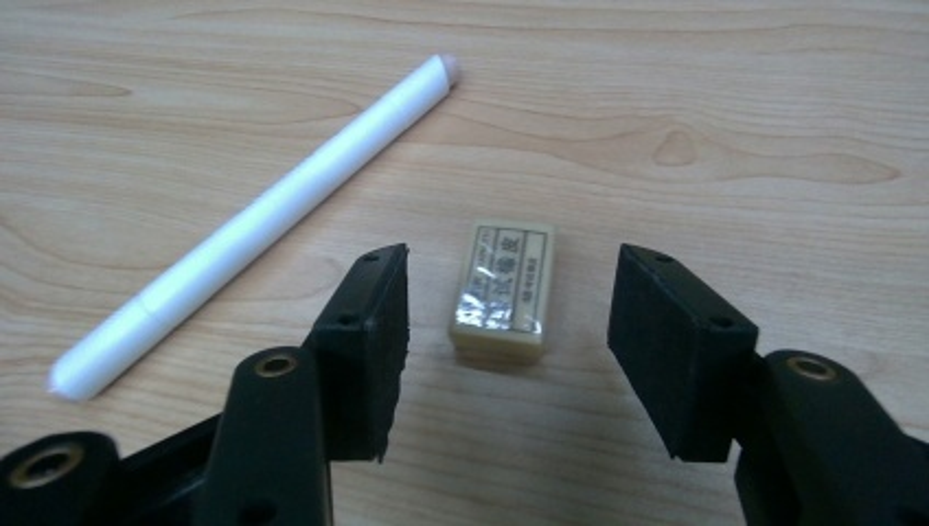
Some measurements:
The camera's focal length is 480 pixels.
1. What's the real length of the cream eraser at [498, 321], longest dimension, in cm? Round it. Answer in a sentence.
The real-world length of the cream eraser at [498, 321] comes to approximately 3 centimeters.
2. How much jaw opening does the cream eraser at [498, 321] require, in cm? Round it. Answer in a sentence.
The breadth of the cream eraser at [498, 321] is about 2 centimeters.
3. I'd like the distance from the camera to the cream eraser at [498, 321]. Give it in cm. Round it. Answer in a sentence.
Seen from the camera, the cream eraser at [498, 321] lies at a depth of 11 centimeters.
